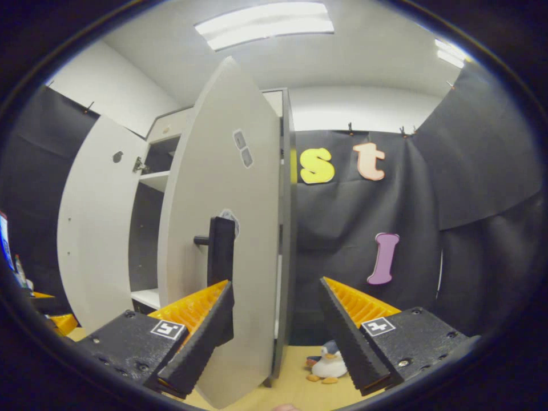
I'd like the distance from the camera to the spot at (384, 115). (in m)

approximately 1.000 metres

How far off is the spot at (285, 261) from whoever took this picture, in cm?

approximately 32.6 centimetres

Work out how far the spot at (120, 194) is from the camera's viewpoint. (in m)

approximately 0.415 metres

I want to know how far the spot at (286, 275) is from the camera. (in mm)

approximately 318 millimetres

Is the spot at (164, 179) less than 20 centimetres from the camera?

no

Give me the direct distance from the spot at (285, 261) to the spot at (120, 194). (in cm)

approximately 53.1 centimetres

